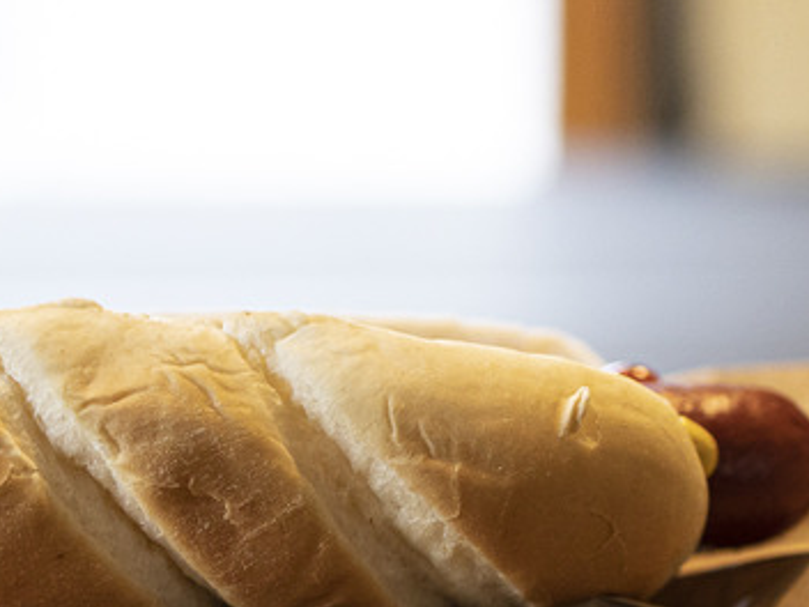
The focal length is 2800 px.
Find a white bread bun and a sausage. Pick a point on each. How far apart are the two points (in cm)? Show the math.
White bread bun: pixel (134, 477), depth ~ 36.1 cm
Sausage: pixel (750, 456), depth ~ 41.0 cm
Offset across the image ~ 9.0 cm
Depth offset = 41.0 - 36.1 = 4.9 cm
Distance = sqrt(offset across the image**2 + depth offset**2) = sqrt(9.0**2 + 4.9**2) = 10.2 cm
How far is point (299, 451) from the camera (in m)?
0.368
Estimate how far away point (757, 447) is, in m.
0.410
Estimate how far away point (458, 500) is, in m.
0.364
